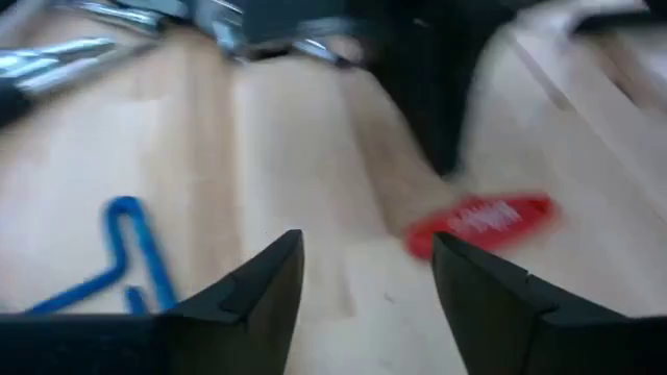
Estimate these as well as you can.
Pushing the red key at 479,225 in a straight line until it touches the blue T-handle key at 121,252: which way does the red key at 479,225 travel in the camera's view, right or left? left
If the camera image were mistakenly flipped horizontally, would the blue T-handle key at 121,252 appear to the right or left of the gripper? right
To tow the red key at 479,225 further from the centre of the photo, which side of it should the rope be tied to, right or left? right
